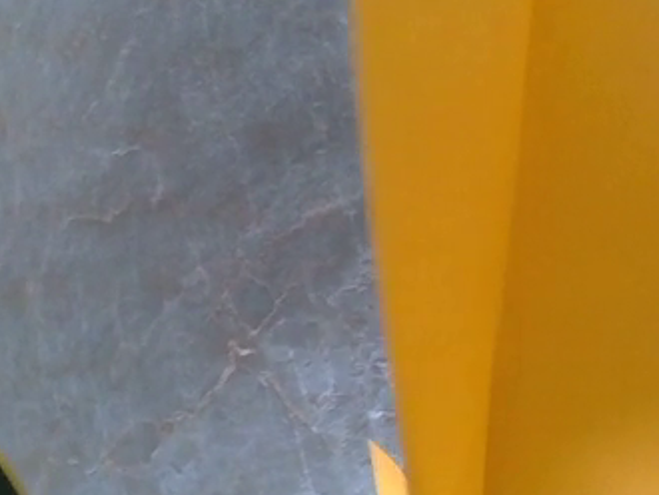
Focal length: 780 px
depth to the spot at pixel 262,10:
21.5 cm
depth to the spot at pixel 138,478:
30.0 cm
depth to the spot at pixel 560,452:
13.7 cm
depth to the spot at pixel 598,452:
13.0 cm
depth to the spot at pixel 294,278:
20.8 cm
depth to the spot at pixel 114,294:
30.7 cm
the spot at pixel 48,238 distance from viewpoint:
36.5 cm
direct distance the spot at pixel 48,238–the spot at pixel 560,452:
28.4 cm
